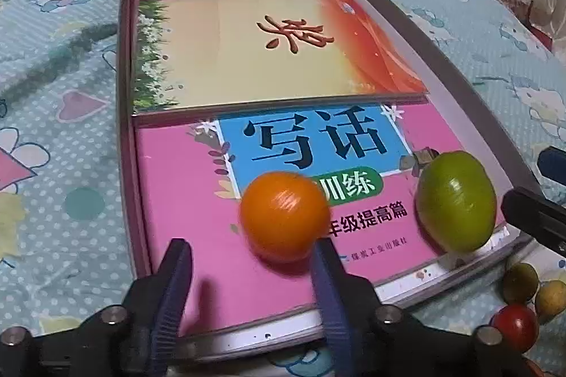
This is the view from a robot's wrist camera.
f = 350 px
<question>Suppose the orange at pixel column 284, row 212 is centered in the frame; which way should the camera turn to center the red cherry tomato at pixel column 518, row 322 instead, left or right?</question>
<answer>Right</answer>
<question>If the picture were rotated 90 degrees to the right, would the red cherry tomato at pixel column 518, row 322 sit below or above the orange at pixel column 284, row 212?</question>
<answer>Below</answer>
